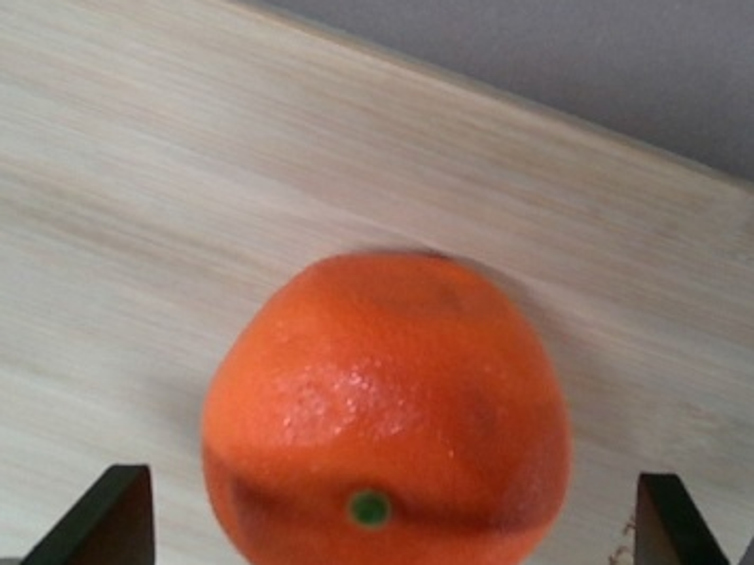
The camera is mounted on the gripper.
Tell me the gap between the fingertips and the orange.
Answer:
It's 2.7cm.
